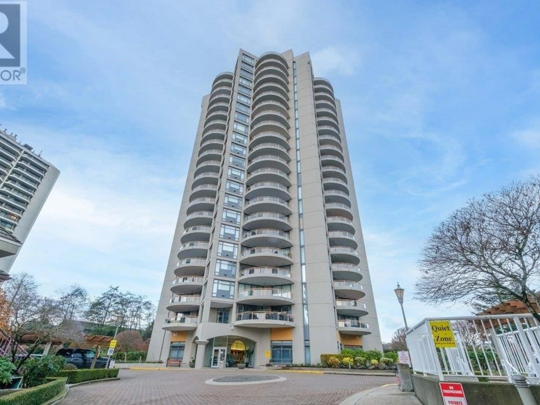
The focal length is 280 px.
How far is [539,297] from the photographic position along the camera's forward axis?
25.3 feet

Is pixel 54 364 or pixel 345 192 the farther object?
pixel 345 192

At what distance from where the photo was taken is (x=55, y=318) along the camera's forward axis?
23.5 metres

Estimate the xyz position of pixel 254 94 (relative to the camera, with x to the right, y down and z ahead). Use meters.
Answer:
(-2.83, -19.65, 50.19)

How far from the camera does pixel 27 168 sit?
218 feet

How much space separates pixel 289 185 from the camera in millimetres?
40701

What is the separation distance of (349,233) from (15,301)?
3752cm

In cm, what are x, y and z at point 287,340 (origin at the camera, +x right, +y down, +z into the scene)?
(188, 1536, 3091)

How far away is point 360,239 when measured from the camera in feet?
140

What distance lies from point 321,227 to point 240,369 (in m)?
18.2

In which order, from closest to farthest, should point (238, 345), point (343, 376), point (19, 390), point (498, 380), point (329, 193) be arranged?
point (498, 380) < point (19, 390) < point (343, 376) < point (238, 345) < point (329, 193)

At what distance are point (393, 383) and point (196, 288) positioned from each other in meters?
24.8

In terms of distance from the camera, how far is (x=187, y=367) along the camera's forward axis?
2879 centimetres

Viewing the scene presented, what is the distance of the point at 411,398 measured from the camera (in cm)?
786

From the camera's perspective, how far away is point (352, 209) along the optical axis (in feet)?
147

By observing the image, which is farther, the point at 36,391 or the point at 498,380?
the point at 36,391

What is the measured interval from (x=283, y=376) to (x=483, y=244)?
15.5 m

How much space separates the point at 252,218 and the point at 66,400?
27.2m

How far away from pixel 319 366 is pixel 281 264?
39.2 ft

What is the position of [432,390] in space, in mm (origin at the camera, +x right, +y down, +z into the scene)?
(3369, 3891, 5891)

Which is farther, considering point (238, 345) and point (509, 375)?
point (238, 345)

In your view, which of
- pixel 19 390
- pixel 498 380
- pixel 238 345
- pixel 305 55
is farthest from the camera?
pixel 305 55

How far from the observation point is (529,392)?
4482mm
